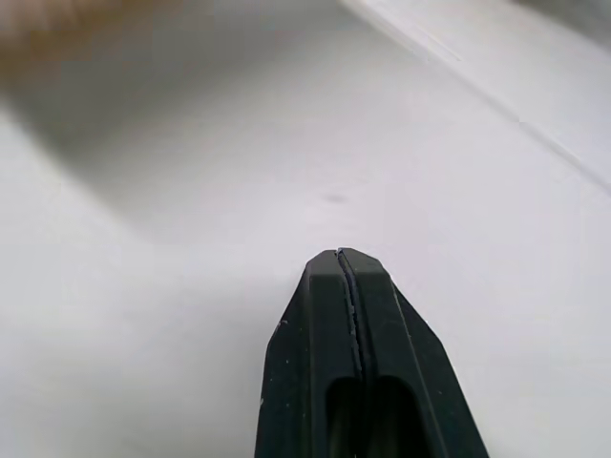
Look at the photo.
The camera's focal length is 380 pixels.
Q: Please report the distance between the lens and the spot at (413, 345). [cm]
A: 6.2 centimetres
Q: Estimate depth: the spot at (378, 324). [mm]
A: 63 millimetres
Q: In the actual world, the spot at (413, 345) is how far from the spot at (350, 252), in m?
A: 0.030 metres
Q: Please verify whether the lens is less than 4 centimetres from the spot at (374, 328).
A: no
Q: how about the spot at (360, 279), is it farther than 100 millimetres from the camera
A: no
